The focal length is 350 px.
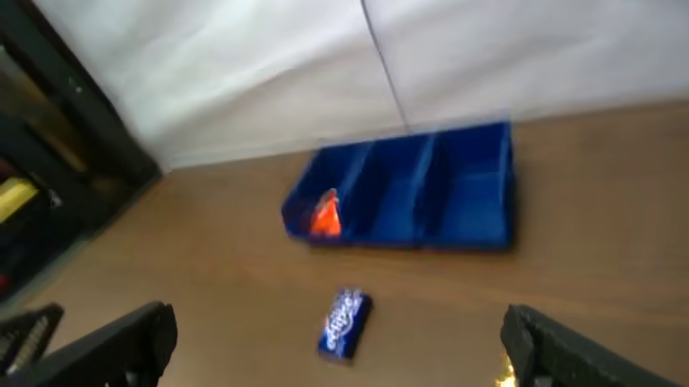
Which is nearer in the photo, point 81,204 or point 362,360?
point 362,360

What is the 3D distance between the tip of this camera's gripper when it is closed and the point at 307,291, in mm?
391

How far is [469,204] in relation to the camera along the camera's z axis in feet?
1.52

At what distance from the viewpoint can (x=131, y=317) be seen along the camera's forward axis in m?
0.08

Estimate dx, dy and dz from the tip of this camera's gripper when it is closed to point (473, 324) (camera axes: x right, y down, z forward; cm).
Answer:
(13.0, 9.7, 25.2)

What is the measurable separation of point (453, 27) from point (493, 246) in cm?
30.6

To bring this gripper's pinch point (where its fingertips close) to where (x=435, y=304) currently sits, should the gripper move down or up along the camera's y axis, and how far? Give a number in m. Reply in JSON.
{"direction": "down", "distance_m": 0.087}

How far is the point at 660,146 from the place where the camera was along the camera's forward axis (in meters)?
0.42

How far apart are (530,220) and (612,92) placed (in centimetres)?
23.2

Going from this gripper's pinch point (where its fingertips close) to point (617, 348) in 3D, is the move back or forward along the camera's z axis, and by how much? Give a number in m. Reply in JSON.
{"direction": "forward", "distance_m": 0.189}

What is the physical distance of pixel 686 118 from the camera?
43.0cm

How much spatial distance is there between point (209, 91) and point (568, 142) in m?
0.69

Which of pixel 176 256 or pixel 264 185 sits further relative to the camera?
pixel 264 185

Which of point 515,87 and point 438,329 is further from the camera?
point 515,87

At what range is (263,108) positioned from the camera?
0.74m

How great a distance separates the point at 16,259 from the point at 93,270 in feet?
1.47

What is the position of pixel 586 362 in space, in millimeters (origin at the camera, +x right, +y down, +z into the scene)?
(47, 32, 68)

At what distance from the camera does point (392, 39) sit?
1.737 feet

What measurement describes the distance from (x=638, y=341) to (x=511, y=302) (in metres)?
0.10

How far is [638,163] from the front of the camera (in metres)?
0.41

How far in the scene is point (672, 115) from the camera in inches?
17.41

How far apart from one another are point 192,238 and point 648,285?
0.70m

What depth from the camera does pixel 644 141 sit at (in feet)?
1.42

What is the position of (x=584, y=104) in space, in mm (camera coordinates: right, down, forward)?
(345, -132, 500)

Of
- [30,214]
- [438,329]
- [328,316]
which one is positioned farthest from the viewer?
[30,214]

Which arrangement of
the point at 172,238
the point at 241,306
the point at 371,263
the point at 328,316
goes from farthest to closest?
the point at 172,238, the point at 241,306, the point at 371,263, the point at 328,316

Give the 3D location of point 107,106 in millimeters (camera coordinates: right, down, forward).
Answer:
(-662, -253, 983)
